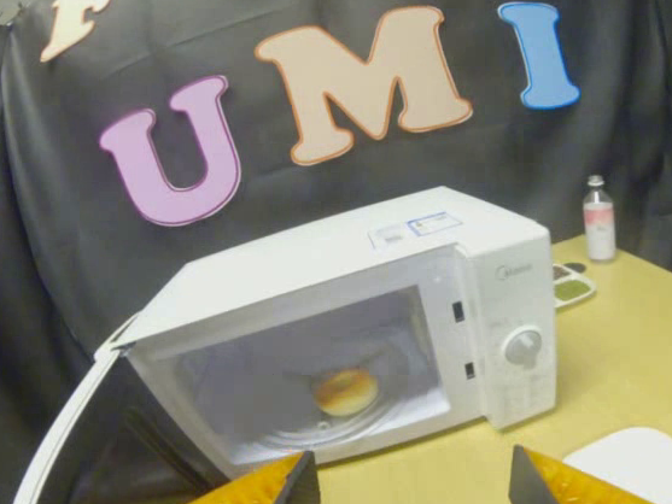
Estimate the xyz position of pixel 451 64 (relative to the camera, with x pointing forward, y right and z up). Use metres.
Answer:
(0.637, 0.200, 0.420)

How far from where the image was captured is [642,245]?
78.0 centimetres

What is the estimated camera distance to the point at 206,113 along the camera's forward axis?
2.178 feet

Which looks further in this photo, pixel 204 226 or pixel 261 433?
pixel 204 226

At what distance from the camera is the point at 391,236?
38.2cm

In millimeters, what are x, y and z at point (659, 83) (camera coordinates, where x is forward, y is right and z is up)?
(602, 745, 522)

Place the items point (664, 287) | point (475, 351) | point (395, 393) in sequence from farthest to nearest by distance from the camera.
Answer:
1. point (664, 287)
2. point (395, 393)
3. point (475, 351)

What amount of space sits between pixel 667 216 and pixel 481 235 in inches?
33.15

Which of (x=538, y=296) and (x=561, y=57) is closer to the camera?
(x=538, y=296)

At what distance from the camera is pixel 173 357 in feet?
1.127

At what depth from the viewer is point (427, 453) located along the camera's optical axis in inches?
14.50

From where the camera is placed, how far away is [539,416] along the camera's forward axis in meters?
0.358

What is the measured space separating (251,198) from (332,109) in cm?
24.1

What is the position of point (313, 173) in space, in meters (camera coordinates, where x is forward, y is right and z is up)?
(0.711, -0.047, 0.169)

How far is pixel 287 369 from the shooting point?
53.8 centimetres

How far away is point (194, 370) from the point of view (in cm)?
44.9

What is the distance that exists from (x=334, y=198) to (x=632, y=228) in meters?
0.744

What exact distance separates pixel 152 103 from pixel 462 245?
678mm

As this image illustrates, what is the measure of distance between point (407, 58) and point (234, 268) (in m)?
0.533

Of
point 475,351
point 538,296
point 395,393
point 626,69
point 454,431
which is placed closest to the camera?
point 538,296

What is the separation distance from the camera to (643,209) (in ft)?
2.438

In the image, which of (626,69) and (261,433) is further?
(626,69)

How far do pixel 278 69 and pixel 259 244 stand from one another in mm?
389
